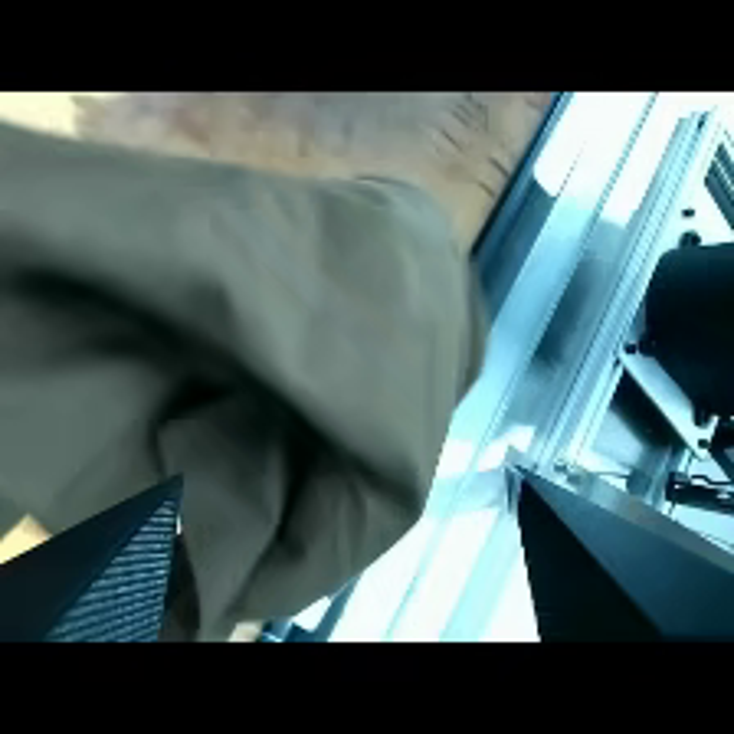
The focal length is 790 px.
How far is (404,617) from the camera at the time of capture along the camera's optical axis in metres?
0.462

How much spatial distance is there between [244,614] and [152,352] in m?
0.136

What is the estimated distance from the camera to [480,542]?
0.496 m

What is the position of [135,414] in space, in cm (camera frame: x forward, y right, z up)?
(35.6, -9.3, -1.6)

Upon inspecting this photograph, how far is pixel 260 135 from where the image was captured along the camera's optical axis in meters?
0.393

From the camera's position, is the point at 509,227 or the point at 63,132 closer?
the point at 63,132

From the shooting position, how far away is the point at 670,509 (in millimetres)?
603

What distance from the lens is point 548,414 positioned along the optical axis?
0.529 metres

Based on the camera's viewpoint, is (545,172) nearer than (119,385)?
No

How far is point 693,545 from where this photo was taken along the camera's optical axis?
437 mm

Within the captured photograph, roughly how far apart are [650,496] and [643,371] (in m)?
0.106

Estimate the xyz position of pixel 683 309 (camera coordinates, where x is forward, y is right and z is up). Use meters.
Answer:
(0.544, 0.236, 0.048)

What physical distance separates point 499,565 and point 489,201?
23.3 centimetres

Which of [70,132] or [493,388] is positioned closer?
[70,132]

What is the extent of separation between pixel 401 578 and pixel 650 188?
362 millimetres

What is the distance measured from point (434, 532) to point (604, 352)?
0.609ft

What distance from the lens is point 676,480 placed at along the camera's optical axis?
1.951 feet

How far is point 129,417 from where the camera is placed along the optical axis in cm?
35.5

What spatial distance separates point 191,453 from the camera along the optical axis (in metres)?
0.366

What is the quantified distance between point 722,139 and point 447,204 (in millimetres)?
294

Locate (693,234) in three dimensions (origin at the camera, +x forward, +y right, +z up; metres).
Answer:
(0.592, 0.264, 0.109)
